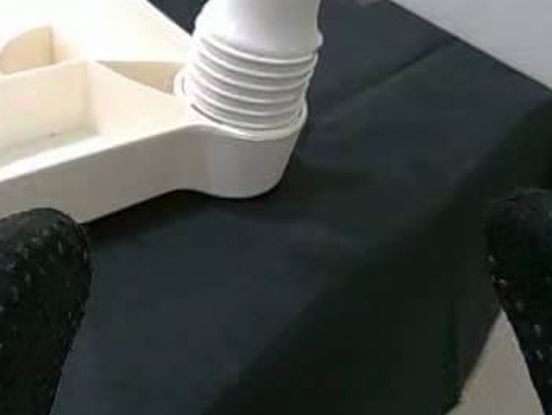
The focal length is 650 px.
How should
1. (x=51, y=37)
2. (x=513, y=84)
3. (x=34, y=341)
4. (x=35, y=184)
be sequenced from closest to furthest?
(x=34, y=341)
(x=35, y=184)
(x=51, y=37)
(x=513, y=84)

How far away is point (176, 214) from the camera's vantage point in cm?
24.9

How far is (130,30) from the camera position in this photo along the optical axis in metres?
0.277

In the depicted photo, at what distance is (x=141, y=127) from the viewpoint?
25.8cm

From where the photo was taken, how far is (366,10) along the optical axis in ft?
1.393

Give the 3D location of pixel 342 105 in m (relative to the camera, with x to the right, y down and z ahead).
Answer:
(0.034, -0.053, 0.333)

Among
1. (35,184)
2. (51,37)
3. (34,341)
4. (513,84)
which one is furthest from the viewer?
(513,84)

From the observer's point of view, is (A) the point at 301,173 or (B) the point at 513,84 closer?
(A) the point at 301,173

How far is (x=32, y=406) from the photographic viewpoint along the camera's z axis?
0.255 feet

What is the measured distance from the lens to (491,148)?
0.339m

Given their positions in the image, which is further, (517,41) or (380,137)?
(517,41)

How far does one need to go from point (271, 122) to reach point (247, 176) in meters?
0.023

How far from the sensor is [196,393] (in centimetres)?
19.9

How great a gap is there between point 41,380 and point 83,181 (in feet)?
0.499

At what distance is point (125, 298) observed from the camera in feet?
0.703

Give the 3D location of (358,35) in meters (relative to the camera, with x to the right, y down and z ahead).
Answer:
(0.051, -0.106, 0.395)

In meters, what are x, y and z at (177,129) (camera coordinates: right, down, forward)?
(-0.037, -0.030, 0.240)

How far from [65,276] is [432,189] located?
23.3 centimetres

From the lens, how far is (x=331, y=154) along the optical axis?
0.971 ft

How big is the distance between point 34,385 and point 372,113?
27.9cm

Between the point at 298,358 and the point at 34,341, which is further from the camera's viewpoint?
the point at 298,358

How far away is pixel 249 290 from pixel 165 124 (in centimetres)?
7.6

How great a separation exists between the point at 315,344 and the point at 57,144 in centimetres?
13.0
